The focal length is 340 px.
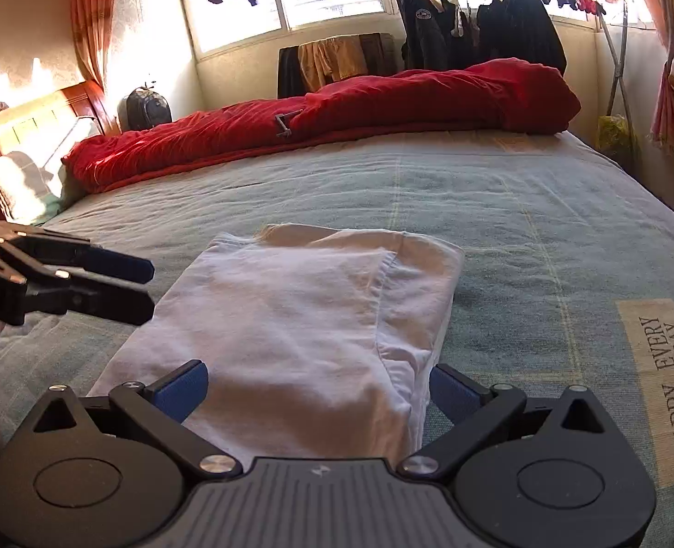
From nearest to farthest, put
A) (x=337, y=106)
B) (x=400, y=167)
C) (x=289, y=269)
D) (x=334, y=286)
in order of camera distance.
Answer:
(x=334, y=286)
(x=289, y=269)
(x=400, y=167)
(x=337, y=106)

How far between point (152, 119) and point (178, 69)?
75.6cm

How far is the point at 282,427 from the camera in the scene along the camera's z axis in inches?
6.50

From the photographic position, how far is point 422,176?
488 millimetres

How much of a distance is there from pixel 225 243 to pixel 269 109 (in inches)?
29.85

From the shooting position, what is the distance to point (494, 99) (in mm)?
672

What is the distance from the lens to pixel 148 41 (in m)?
1.719

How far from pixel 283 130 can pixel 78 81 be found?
144.5 centimetres

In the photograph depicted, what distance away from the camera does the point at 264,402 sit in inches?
6.92

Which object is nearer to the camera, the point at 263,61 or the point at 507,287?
the point at 507,287

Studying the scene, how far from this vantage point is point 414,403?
0.551ft

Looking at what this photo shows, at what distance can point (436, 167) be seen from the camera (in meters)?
0.520

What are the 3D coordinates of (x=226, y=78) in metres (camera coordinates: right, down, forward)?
(-0.860, -1.569, 2.325)

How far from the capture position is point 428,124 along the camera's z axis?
75.5 centimetres

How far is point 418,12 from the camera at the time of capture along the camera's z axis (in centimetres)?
118.3

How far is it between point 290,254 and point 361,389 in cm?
17.2

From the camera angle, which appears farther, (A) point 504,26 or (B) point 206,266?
(A) point 504,26

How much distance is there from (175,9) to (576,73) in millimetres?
3084

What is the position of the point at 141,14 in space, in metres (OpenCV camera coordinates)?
(-1.318, -1.826, 1.579)

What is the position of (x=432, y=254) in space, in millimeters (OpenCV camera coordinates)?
(73, -15, 257)

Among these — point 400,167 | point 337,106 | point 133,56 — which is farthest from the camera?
point 133,56

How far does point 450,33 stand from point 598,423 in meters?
1.842

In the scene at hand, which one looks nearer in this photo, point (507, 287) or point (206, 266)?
point (507, 287)
